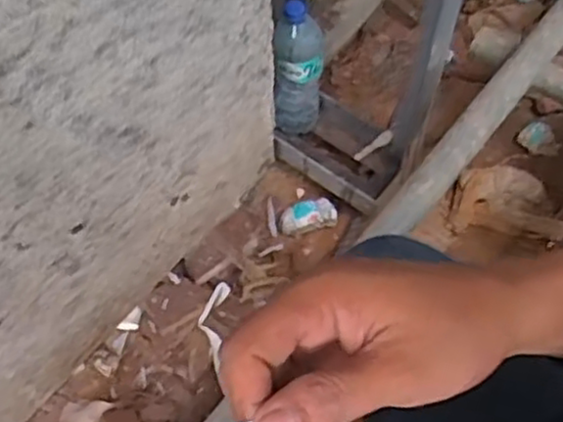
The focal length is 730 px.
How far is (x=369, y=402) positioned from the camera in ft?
0.902

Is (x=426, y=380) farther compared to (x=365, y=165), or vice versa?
(x=365, y=165)

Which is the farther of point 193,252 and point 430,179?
point 193,252

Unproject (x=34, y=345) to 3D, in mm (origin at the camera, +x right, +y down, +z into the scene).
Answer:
(-315, 172, 945)

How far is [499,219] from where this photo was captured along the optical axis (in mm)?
1286

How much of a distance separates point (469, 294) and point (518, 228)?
1045 millimetres

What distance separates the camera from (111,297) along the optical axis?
3.301 feet

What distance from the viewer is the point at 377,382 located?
0.274 meters

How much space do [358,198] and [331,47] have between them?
394mm

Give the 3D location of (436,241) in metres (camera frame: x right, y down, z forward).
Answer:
(0.274, 0.054, 1.279)

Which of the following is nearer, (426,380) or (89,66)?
(426,380)

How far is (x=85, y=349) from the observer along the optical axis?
3.509 ft

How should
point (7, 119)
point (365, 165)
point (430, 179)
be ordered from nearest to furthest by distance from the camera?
point (7, 119), point (430, 179), point (365, 165)

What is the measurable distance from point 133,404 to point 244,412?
893mm

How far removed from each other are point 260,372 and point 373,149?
1.034 meters

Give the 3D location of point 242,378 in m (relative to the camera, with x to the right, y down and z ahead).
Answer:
(-0.015, 0.064, 0.279)

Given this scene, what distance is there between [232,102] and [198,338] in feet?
1.253

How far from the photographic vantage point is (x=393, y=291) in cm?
28.8

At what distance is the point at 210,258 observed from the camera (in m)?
1.163

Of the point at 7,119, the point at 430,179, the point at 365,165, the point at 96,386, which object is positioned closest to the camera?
the point at 7,119

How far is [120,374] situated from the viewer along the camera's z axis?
3.758ft

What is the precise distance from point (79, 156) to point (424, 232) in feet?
2.270

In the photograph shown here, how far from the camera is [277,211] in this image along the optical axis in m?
1.334
